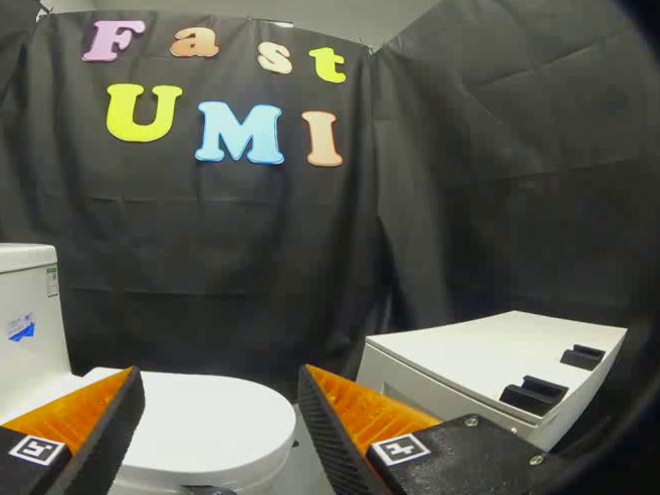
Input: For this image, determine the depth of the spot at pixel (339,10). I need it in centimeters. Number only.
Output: 207.9
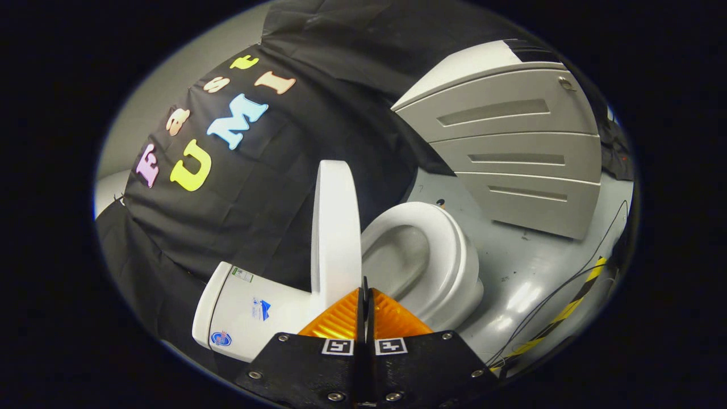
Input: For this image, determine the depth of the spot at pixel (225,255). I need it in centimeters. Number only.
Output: 82.9
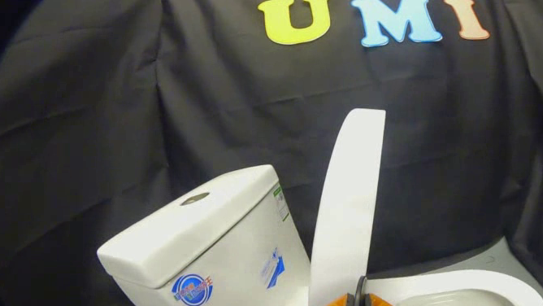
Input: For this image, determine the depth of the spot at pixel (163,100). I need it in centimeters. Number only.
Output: 107.3
